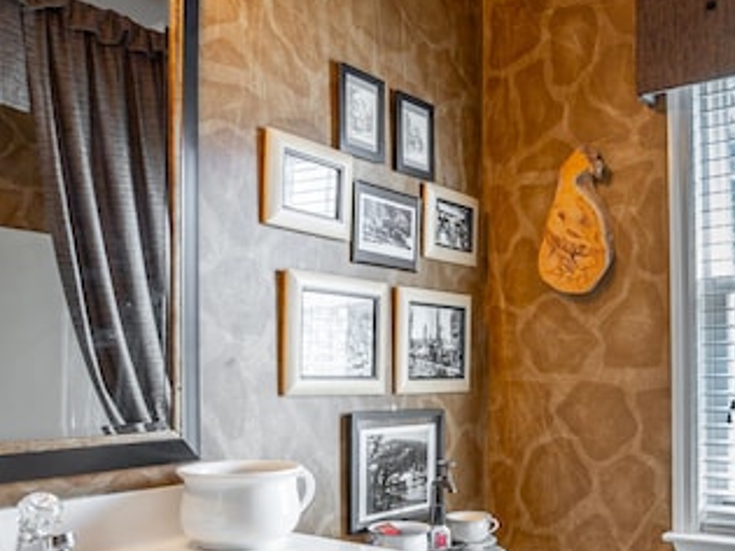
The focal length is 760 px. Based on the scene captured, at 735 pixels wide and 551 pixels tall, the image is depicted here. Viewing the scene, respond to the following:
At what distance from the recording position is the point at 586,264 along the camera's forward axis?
2.21 metres

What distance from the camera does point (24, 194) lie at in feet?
4.48

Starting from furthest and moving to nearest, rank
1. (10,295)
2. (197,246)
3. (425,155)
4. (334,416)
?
(425,155), (334,416), (197,246), (10,295)

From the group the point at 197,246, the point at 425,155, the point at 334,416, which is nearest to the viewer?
the point at 197,246

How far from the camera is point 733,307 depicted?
2028 mm

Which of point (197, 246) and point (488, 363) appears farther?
point (488, 363)

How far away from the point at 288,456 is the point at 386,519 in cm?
40

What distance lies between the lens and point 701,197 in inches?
83.2

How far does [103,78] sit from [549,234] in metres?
1.34

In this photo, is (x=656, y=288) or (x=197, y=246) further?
(x=656, y=288)

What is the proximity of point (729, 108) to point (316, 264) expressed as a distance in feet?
3.99

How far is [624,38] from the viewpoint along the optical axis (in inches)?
89.2

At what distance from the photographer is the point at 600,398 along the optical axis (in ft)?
7.20

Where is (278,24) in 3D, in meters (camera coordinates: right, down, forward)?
(-0.20, -0.58, 1.87)

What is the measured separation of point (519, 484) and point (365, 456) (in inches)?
25.7

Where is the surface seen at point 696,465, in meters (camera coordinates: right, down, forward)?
(0.91, 0.52, 2.01)

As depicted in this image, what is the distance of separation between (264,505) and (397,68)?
1.34 meters

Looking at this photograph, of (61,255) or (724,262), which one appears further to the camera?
(724,262)

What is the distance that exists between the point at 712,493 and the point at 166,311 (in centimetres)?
152

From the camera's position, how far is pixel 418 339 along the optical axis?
2.17 meters

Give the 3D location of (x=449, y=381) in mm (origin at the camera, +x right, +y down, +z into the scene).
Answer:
(249, 324, 2263)

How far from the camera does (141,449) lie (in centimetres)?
146

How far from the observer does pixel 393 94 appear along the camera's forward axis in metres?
2.19
